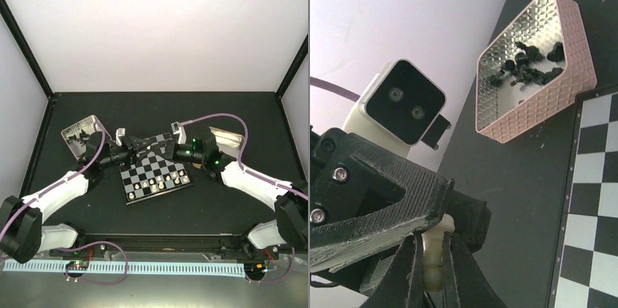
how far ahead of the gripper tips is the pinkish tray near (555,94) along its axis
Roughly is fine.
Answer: Something like 27 centimeters.
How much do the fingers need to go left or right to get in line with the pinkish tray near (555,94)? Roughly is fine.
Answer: Best guess: 15 centimeters right.
